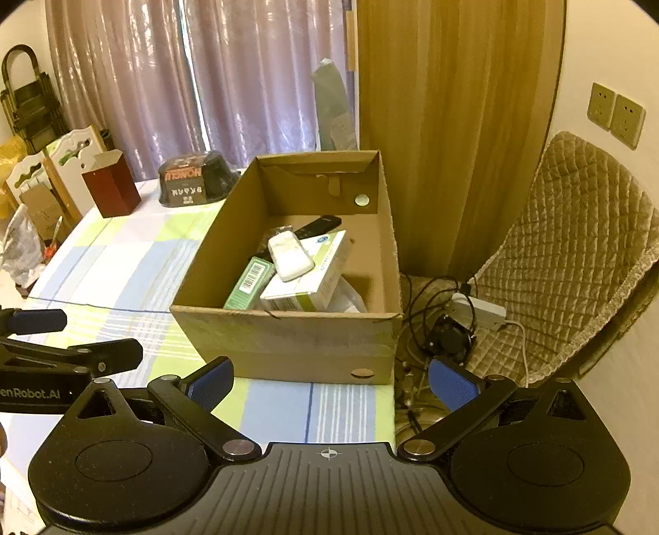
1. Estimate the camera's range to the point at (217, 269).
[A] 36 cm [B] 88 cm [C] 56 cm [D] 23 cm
A
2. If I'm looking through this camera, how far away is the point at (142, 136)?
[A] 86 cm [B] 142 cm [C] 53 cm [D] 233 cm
B
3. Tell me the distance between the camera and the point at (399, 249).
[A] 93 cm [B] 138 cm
A
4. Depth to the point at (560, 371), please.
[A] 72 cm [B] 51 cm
B
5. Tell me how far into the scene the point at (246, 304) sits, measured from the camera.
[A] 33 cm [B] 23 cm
A
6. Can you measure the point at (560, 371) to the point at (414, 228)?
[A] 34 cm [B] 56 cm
B
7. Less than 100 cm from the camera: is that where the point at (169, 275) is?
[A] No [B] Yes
B
